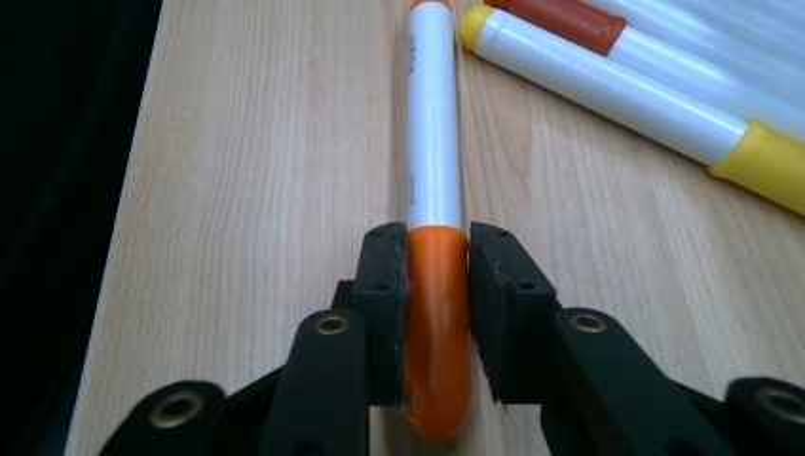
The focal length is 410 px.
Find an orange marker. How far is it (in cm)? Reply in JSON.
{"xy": [437, 312], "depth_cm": 8.4}
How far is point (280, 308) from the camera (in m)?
0.111
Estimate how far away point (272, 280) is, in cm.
11.4
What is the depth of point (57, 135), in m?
0.147
